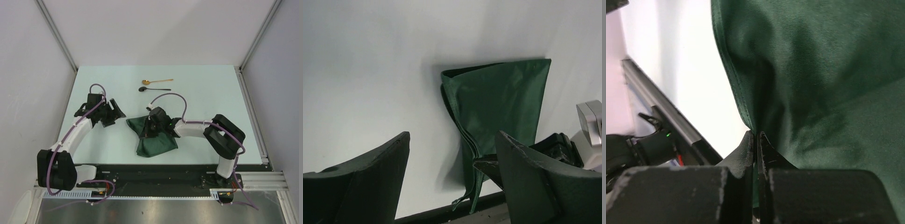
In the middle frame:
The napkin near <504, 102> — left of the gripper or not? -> Nope
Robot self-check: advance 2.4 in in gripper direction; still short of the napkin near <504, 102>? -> Yep
